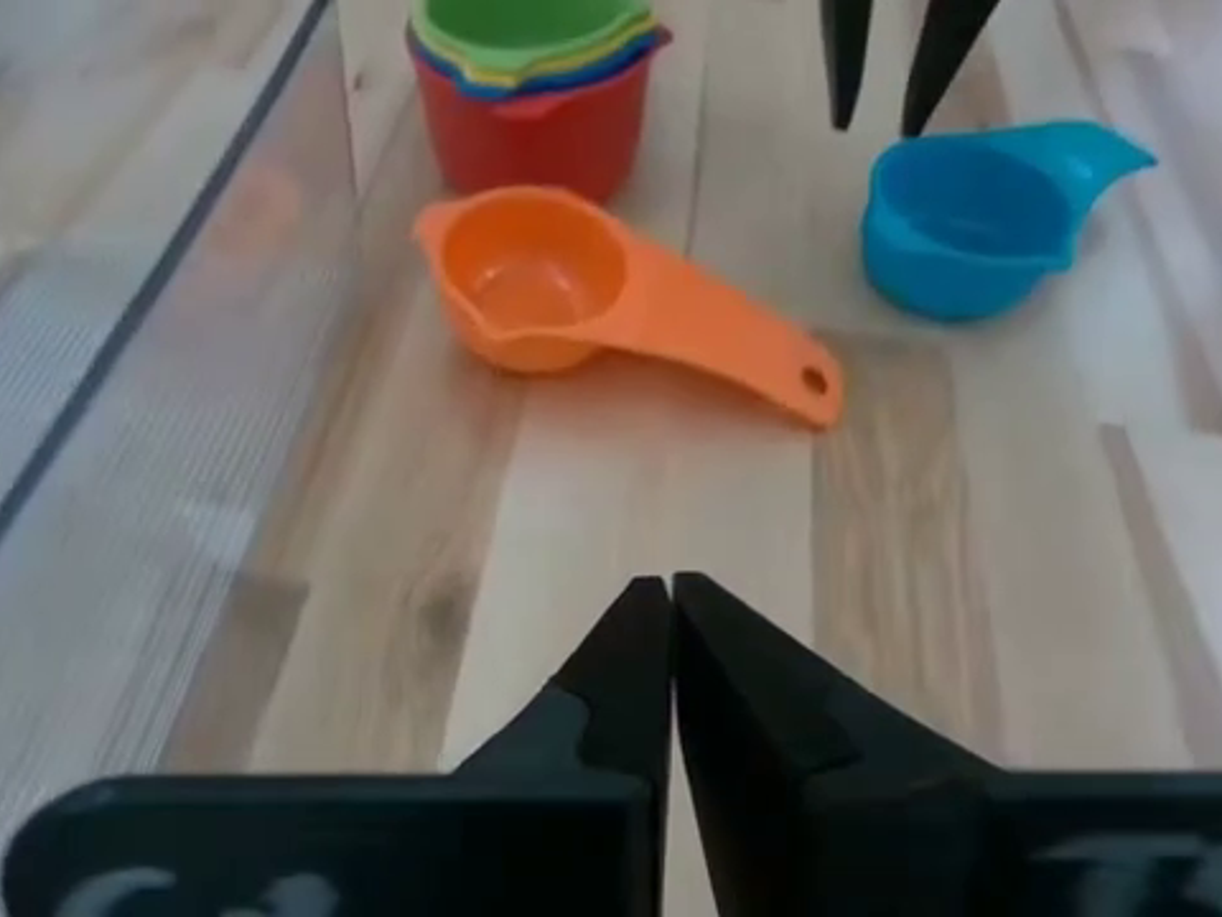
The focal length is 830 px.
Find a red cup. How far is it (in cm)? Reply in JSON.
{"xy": [558, 138], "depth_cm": 26.4}
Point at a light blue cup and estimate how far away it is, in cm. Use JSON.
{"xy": [981, 202], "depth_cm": 28.0}
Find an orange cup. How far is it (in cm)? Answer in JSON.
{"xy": [563, 289], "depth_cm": 27.0}
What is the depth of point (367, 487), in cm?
23.1
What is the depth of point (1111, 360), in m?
0.266
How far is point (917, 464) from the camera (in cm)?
24.0
